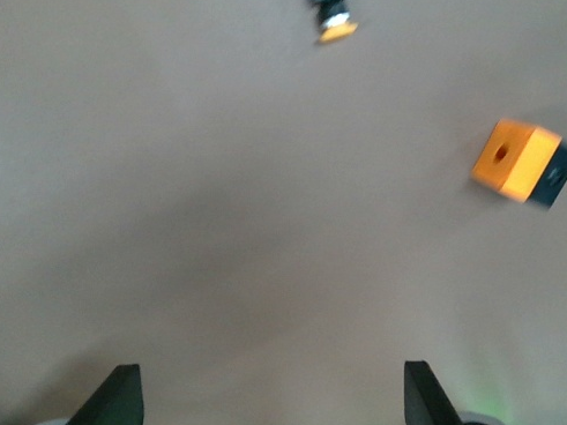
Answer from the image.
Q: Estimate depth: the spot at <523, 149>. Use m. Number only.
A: 0.457
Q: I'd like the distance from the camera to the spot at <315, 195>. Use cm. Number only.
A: 53.4
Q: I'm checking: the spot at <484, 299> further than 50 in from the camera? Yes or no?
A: No.
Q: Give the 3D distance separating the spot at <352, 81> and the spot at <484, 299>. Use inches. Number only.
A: 13.6
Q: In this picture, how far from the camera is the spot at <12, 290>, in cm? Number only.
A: 55.0
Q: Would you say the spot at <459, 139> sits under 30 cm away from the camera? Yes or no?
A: No.
